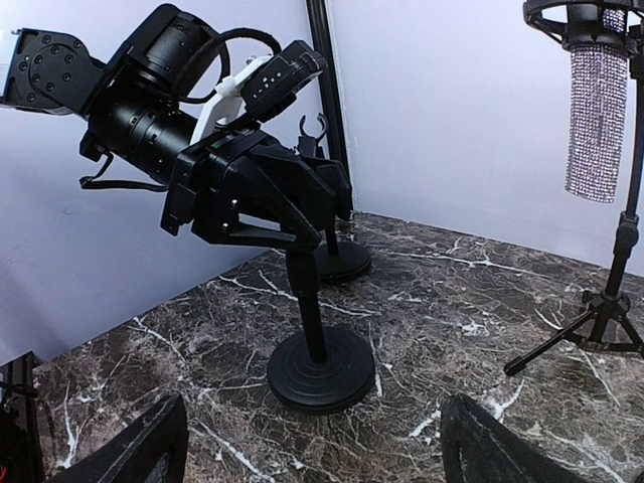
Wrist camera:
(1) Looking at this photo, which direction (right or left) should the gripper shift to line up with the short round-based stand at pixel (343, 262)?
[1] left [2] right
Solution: [2]
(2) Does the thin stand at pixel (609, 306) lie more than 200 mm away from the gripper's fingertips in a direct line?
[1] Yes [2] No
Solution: [1]
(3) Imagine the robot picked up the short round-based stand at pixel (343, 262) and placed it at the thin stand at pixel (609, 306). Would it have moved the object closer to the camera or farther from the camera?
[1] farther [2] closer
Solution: [2]
